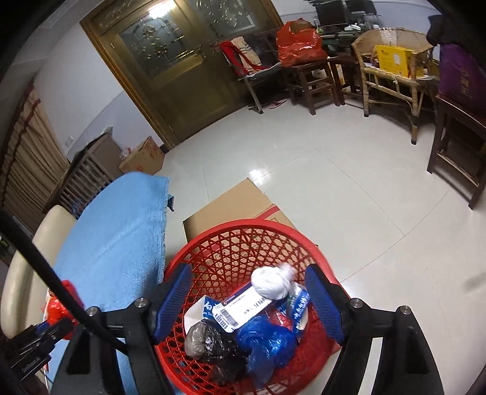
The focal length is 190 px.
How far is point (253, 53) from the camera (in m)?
1.668
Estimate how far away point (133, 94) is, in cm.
172.7
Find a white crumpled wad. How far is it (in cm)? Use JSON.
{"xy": [272, 283], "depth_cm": 23.1}
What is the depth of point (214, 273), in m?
0.300
